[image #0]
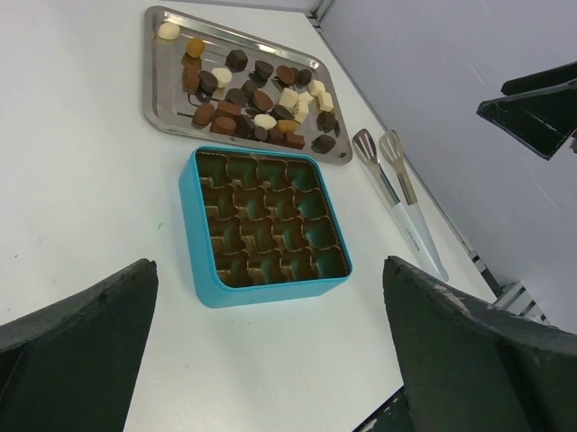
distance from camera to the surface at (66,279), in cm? 37.2 cm
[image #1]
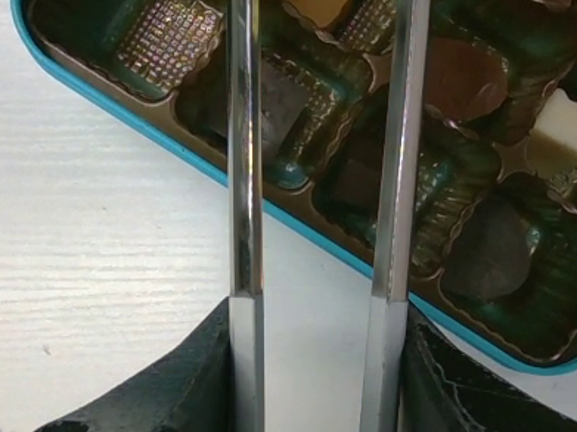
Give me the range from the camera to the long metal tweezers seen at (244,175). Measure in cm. 11.6 cm
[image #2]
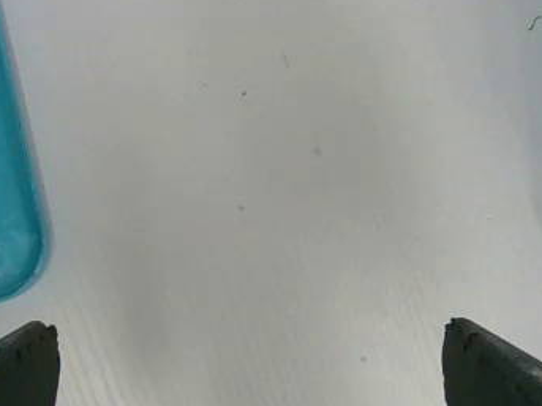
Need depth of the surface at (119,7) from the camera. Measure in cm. 31.3 cm
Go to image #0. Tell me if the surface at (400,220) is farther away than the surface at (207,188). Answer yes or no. yes
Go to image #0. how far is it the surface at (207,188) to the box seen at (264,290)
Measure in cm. 13.5 cm
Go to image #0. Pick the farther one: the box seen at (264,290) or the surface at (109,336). the box seen at (264,290)
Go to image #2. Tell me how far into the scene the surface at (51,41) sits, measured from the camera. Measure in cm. 30.8 cm
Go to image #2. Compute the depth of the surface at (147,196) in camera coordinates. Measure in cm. 30.4 cm
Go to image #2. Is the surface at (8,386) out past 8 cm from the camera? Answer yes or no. yes
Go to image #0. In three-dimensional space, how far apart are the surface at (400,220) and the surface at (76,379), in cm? 62.6 cm
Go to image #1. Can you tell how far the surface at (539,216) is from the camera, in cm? 18.5 cm
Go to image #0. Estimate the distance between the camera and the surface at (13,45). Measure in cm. 46.6 cm
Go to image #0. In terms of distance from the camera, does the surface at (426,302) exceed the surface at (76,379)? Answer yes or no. yes
